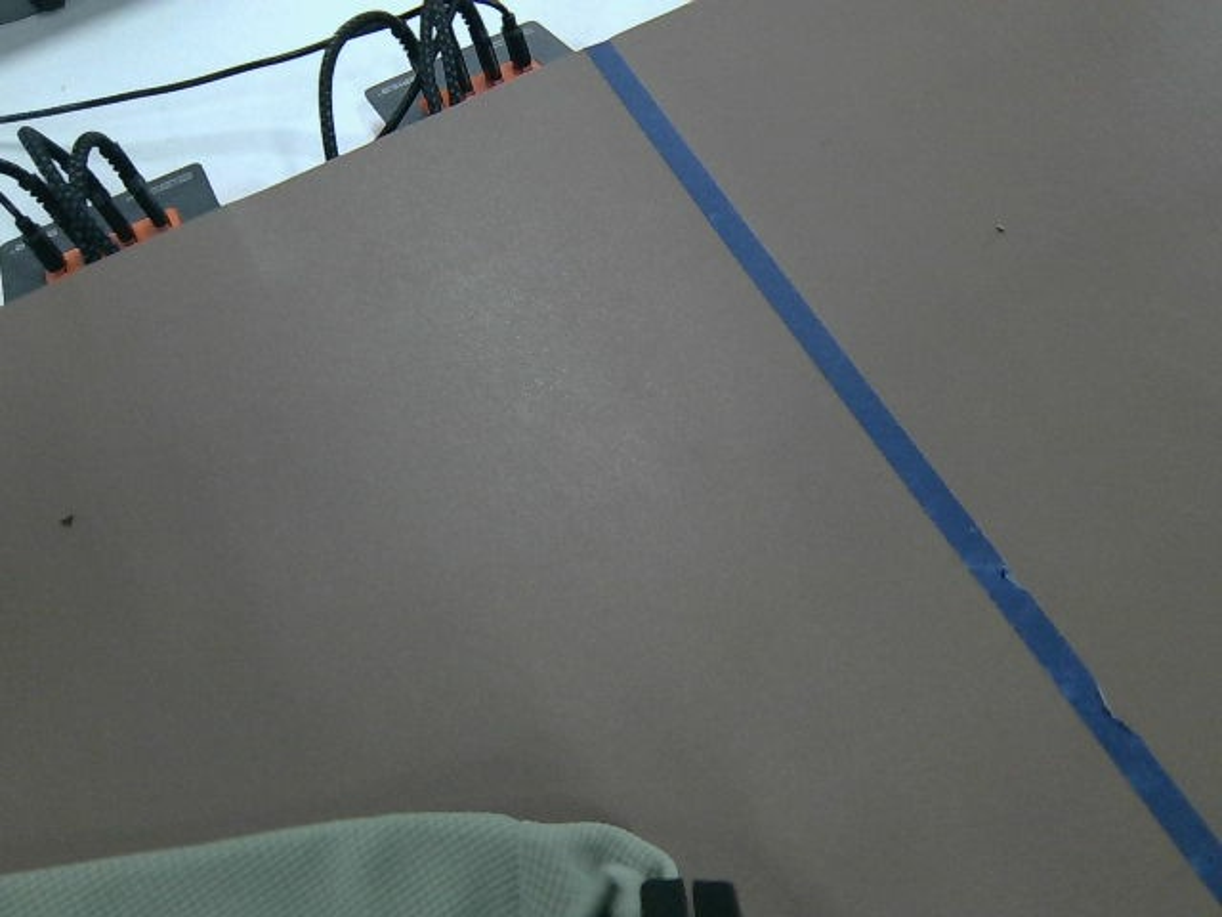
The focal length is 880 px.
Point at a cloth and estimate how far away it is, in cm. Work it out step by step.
Pixel: (392, 864)
Edges: (73, 865), (673, 865)
Size in pixels = 673 - 73 = 600 px
Real size ≈ 14.4 cm
Distance = focal length · real size / size in pixels = 880 · 14.4 / 600 = 21.1 cm
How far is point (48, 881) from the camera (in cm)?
21.0
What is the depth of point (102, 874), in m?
0.21
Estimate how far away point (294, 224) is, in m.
0.29
